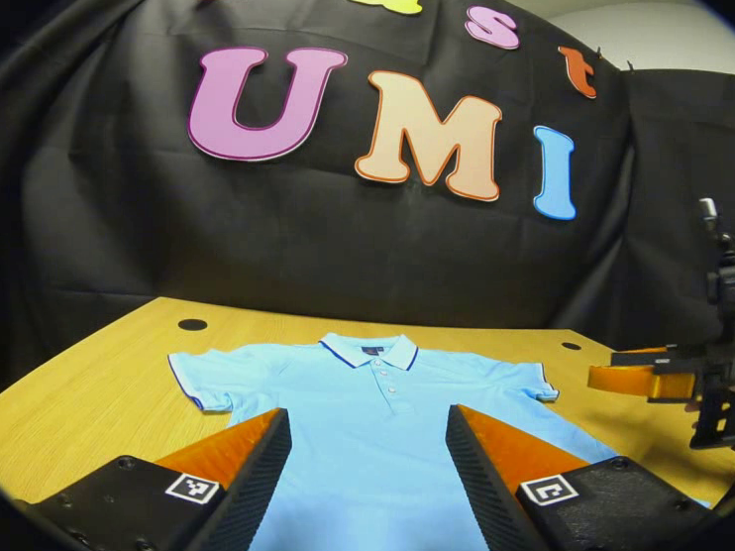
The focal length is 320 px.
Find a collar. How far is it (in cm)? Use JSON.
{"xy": [398, 355], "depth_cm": 47.8}
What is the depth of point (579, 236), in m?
0.713
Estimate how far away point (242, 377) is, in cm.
36.0
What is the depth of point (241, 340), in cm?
46.5
